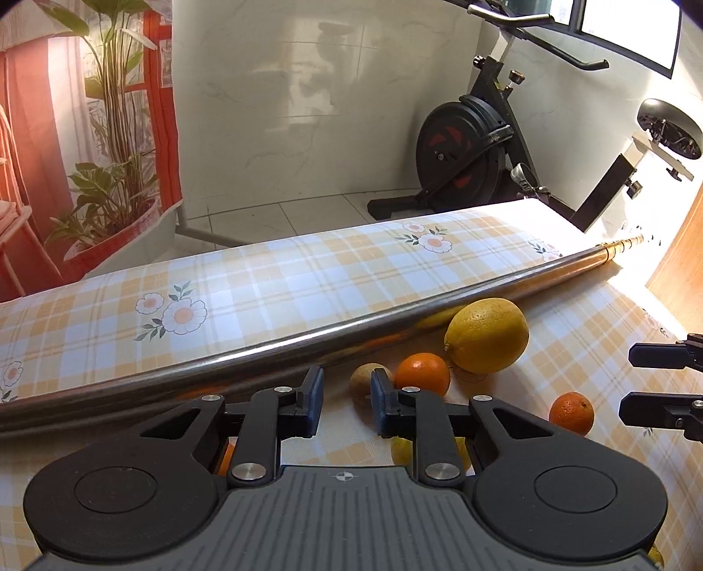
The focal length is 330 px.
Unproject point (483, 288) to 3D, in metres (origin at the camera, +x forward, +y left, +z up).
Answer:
(0.263, -0.117, 0.007)

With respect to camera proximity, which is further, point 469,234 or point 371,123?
point 371,123

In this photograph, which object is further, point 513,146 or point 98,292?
point 513,146

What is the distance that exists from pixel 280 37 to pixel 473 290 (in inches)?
44.52

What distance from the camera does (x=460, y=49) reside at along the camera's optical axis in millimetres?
1097

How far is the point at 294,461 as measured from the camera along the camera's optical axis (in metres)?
0.174

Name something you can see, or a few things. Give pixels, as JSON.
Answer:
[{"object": "small brownish fruit", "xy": [367, 381]}]

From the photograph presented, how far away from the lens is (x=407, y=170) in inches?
58.71

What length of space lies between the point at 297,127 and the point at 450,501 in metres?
1.313

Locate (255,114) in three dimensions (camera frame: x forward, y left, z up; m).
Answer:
(1.032, 0.327, 0.664)

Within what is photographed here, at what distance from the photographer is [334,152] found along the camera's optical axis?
1.298 meters

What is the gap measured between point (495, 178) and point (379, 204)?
0.513m

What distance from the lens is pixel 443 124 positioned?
1.127 m

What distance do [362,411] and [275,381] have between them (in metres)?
0.059

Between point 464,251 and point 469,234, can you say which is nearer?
point 464,251

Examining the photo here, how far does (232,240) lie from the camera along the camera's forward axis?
3.499ft

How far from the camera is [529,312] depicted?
287 millimetres

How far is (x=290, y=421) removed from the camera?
9.7 centimetres
